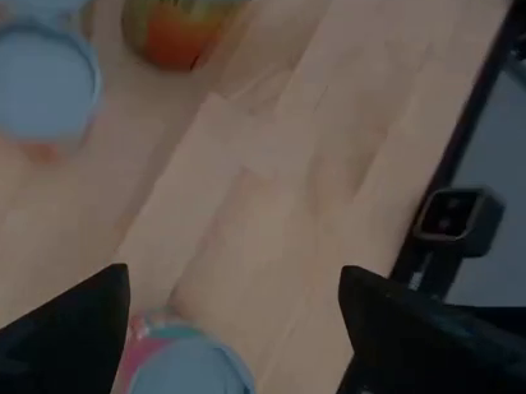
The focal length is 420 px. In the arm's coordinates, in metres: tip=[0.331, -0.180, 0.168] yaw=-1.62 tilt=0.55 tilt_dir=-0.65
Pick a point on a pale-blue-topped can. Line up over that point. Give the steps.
Pale-blue-topped can: at (181, 389)
Spot straight below the gripper: (133, 267)
Gap right in the picture ≈ 0.011 m
Gap up in the picture ≈ -0.057 m
Picture right, in the arm's axes = (cos(yaw), sin(yaw)) = (cos(-1.62), sin(-1.62)) = (-0.049, -0.999)
Picture up, in the arm's axes = (-sin(yaw), cos(yaw)) = (0.999, -0.049)
Move = gap right · picture right + gap up · picture up = 0.011 · (-0.049, -0.999) + (-0.057) · (0.999, -0.049) = (-0.057, -0.008) m
Target = tip + move = (0.331, -0.180) + (-0.057, -0.008) = (0.274, -0.188) m
Length of the move = √((-0.057)² + (-0.008)²) = 0.058 m
Lined up before the move (within 0.02 m)? 0.058 ≥ 0.02, so no
